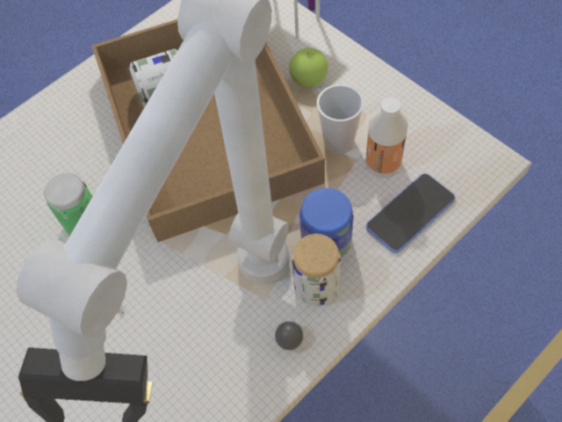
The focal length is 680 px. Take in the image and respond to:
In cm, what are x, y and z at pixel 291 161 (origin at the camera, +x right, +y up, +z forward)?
(1.9, 8.7, 119.7)

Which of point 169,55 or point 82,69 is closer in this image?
point 169,55

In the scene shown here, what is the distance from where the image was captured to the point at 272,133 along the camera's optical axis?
4.035 feet

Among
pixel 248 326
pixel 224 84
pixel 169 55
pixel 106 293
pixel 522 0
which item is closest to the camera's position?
pixel 106 293

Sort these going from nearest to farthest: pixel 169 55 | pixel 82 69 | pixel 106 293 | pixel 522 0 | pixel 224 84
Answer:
pixel 106 293 < pixel 224 84 < pixel 169 55 < pixel 82 69 < pixel 522 0

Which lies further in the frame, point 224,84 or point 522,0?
point 522,0

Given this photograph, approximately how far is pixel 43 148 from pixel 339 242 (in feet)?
1.911

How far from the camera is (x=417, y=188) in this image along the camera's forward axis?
1150mm

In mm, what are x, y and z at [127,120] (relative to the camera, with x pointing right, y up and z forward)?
(-283, 166, 1262)

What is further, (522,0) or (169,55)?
(522,0)

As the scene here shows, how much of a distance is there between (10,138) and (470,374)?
1321 millimetres

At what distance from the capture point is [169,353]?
1.039 metres

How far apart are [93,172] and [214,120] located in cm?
23.6

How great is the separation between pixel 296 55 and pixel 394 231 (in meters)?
0.375

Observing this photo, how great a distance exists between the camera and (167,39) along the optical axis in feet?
4.291

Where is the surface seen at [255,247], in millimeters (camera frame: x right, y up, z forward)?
(-38, -53, 997)

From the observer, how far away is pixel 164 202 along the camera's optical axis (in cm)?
117.0

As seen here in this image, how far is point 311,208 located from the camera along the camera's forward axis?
1.034 m

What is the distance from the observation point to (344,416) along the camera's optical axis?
183.3 cm

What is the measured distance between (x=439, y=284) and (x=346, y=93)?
101.6 centimetres

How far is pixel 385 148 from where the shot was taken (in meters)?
1.096

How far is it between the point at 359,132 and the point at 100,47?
1.651 feet

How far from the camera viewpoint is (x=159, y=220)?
1.081m
